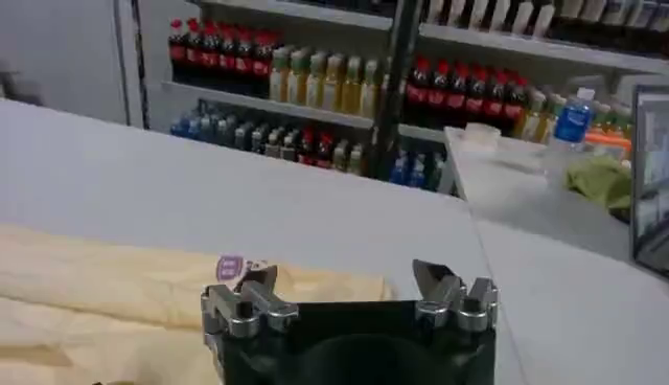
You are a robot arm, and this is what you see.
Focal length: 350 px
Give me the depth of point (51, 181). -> It's 474 millimetres away.
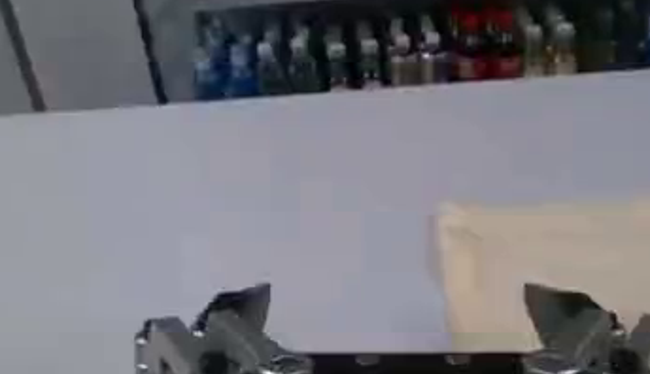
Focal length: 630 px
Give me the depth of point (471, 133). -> It's 504 millimetres away.
